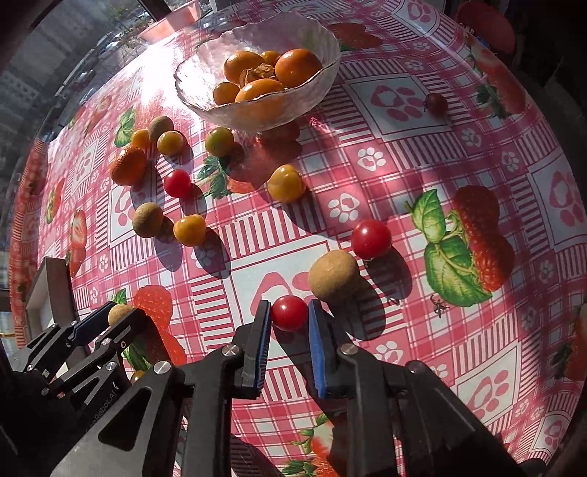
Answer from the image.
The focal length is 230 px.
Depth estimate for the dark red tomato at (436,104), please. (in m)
approximately 0.117 metres
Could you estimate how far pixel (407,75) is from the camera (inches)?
approximately 5.4 inches
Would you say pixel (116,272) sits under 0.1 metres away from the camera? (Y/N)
N
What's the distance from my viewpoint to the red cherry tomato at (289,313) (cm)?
approximately 10.9 centimetres
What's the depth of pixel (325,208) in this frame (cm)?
approximately 13.6 centimetres
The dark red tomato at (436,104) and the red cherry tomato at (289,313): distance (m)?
approximately 0.181 metres
